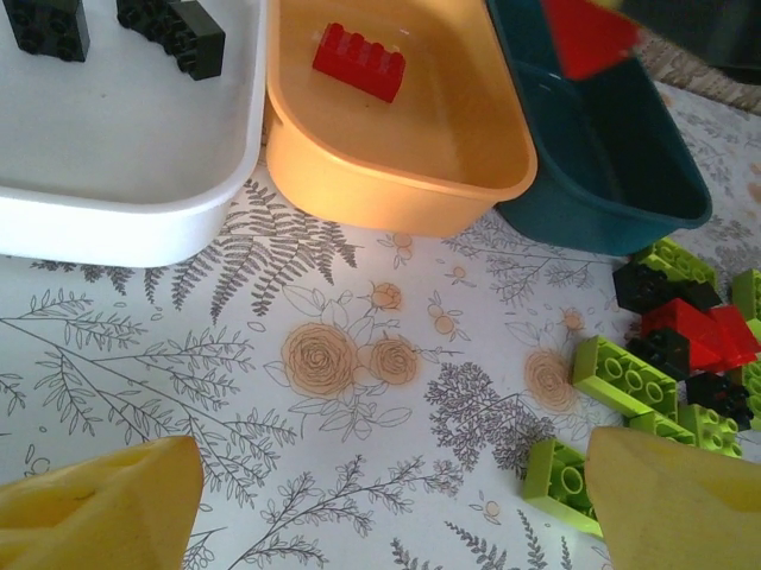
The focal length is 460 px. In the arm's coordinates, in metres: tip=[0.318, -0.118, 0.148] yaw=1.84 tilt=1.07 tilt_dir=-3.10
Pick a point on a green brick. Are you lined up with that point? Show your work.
Green brick: at (559, 481)
Where the gripper would land if lowered vertically: (276, 522)
Offset right in the image ~ 0.136 m
Offset up in the image ~ 0.020 m
Image right, in the arm's axes = (cos(yaw), sin(yaw)) = (cos(1.84), sin(1.84)) = (-0.266, 0.964)
Image up, in the arm's axes = (-sin(yaw), cos(yaw)) = (-0.964, -0.266)
Move = offset right * image right + offset up * image up = 0.136 * (-0.266, 0.964) + 0.020 * (-0.964, -0.266) = (-0.055, 0.126) m
Goal = tip + move = (0.318, -0.118) + (-0.055, 0.126) = (0.263, 0.008) m
Distance to move = sqrt((-0.055)**2 + 0.126**2) = 0.137 m
Lined up (within 0.02 m)? 0.137 >= 0.02, so no
